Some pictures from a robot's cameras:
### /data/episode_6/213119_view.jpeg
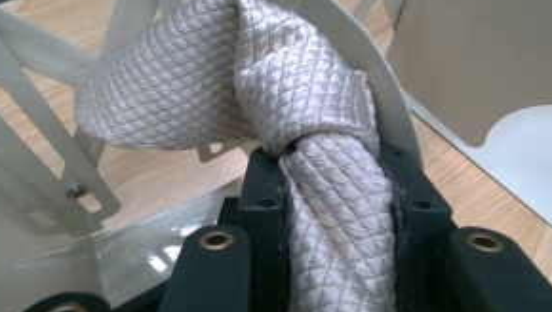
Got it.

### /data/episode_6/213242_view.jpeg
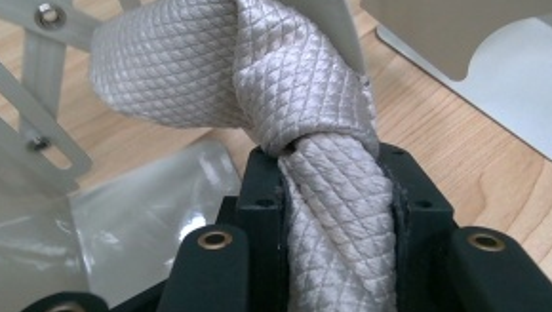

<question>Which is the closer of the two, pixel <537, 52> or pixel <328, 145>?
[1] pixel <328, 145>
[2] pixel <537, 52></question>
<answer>[1]</answer>
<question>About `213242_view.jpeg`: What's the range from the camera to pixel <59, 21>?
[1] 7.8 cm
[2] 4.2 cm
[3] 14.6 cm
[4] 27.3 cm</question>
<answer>[3]</answer>
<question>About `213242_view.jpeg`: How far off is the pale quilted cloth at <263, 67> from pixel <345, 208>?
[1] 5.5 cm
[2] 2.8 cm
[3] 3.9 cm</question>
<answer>[3]</answer>
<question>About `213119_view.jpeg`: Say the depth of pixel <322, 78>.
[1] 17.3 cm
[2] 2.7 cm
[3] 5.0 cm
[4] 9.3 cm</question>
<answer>[4]</answer>
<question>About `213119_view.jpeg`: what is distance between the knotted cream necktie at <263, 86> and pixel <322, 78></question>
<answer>1.4 cm</answer>
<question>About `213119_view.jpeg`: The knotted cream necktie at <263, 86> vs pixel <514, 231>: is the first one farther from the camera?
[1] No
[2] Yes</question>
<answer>[1]</answer>
